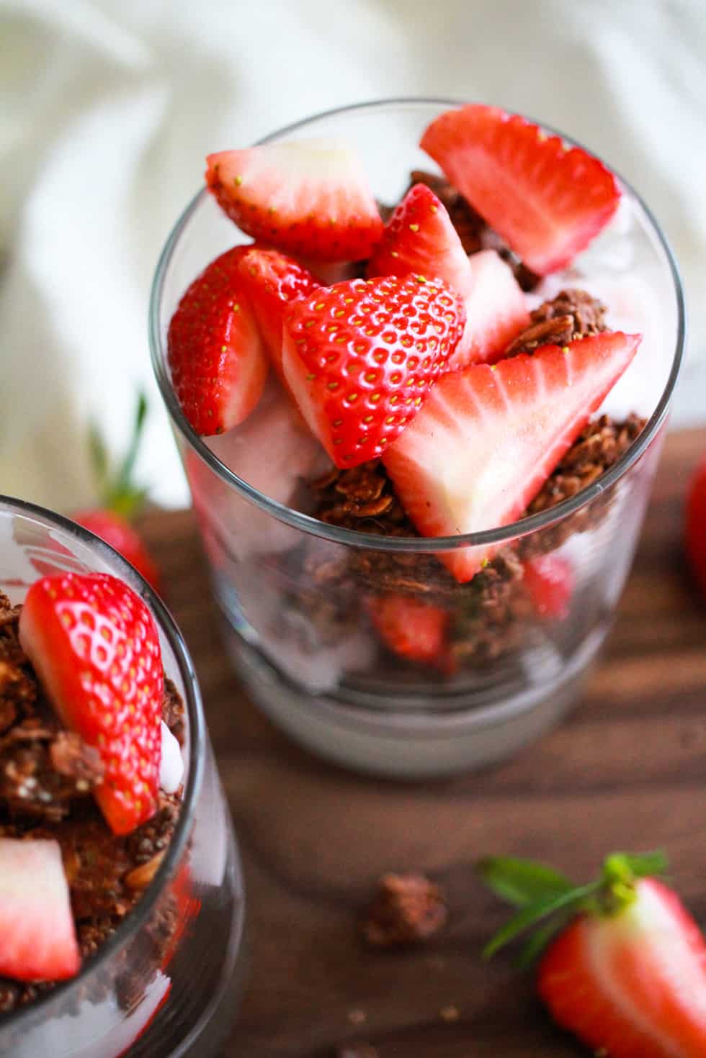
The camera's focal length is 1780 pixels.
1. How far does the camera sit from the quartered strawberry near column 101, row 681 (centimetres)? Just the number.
23.4
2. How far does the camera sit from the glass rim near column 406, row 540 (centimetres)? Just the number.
25.6
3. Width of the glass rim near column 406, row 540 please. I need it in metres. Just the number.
0.076
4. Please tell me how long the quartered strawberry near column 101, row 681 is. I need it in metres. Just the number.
0.034
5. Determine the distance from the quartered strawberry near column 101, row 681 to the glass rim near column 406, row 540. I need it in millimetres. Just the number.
50
